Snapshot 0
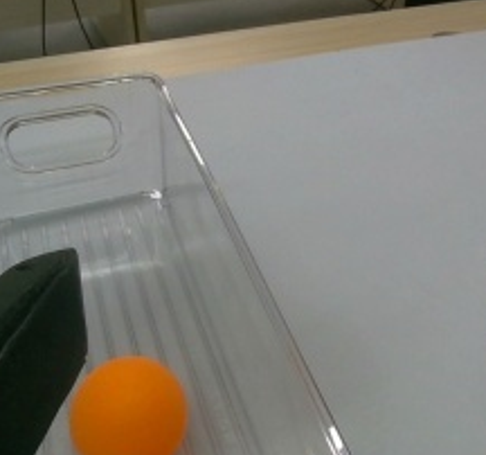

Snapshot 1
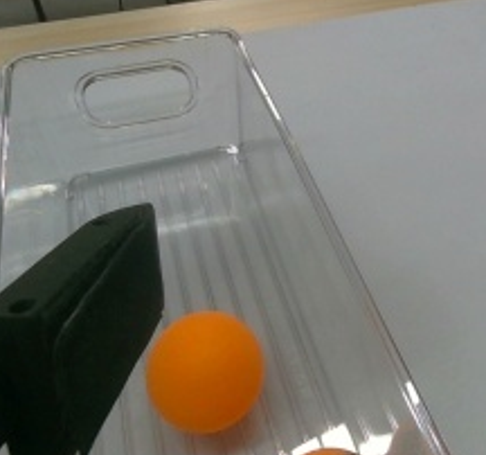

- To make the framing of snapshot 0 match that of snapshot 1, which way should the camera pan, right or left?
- left
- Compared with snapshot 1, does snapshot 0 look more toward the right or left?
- right
